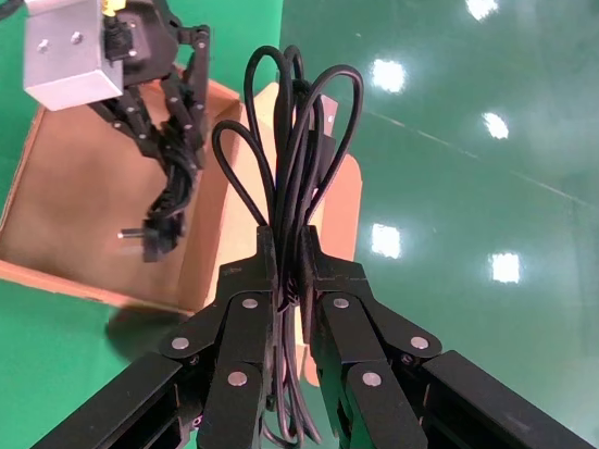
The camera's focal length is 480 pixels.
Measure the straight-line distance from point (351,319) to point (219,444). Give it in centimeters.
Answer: 4.5 cm
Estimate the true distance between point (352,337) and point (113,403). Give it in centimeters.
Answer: 4.9 cm
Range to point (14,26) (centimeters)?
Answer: 42.4 cm
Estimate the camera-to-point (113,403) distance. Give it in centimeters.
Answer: 8.1 cm
